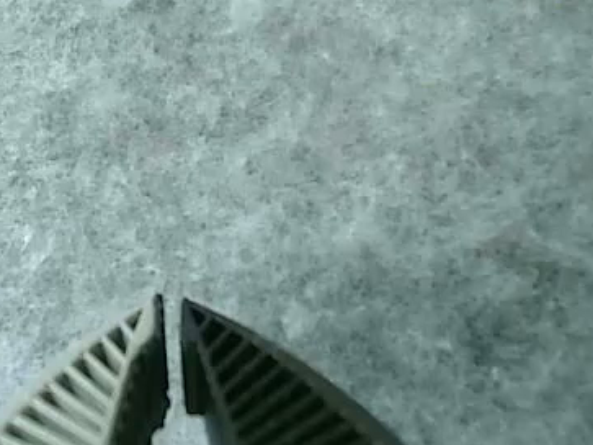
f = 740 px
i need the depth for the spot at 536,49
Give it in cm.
15.4
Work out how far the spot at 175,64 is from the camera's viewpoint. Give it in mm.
164
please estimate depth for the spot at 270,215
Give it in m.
0.156
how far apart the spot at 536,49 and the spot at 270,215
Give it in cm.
6.4
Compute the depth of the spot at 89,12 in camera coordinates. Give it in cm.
17.0
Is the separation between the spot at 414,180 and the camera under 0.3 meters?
Yes
